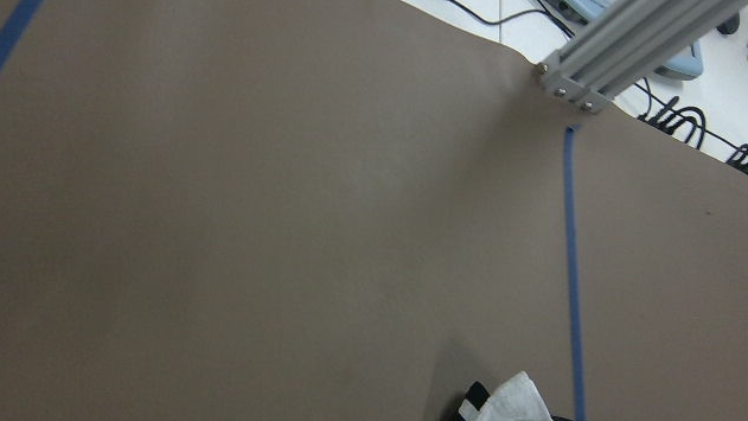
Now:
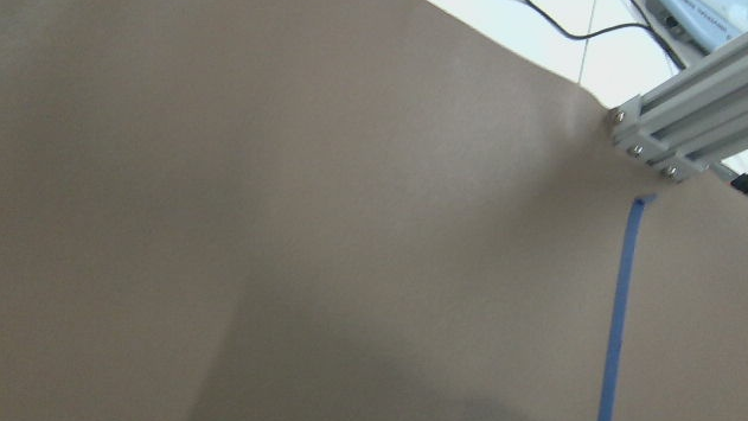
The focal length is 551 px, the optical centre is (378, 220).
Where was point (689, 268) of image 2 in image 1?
[615, 178]
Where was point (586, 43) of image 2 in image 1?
[499, 27]
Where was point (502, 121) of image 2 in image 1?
[456, 78]
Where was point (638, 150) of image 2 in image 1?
[562, 91]
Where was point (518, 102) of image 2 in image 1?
[466, 63]
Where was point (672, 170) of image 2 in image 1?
[589, 104]
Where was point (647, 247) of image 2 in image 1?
[582, 164]
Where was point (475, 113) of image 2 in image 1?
[436, 73]
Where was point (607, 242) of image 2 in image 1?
[552, 163]
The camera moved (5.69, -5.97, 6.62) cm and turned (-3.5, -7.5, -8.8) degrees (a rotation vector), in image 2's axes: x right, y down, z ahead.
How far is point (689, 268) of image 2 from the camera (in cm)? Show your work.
Same point in image 1: (615, 178)
Lens distortion: small
Corrected for the turn = (615, 178) rotated by (3.5, 7.5, 8.8) degrees = (714, 185)
Parallax in y = 185 − 268 = -83 px
Pixels from centre = 185 − 220 = -35 px
Depth = (focal length × move down − pixels from centre × move ahead) ÷ parallax = (551 × (-5.97) − (-35) × 6.62) ÷ (-83) = (-3289.47 − (-231.7)) ÷ (-83) = -3057.77 ÷ (-83) = 36.8 cm
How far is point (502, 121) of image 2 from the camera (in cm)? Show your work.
Same point in image 1: (456, 78)
Lens distortion: small
Corrected for the turn = (456, 78) rotated by (3.5, 7.5, 8.8) degrees = (558, 57)
Parallax in y = 57 − 121 = -64 px
Pixels from centre = 57 − 220 = -163 px
Depth = (focal length × move down − pixels from centre × move ahead) ÷ parallax = (551 × (-5.97) − (-163) × 6.62) ÷ (-64) = (-3289.47 − (-1079.06)) ÷ (-64) = -2210.41 ÷ (-64) = 34.5 cm
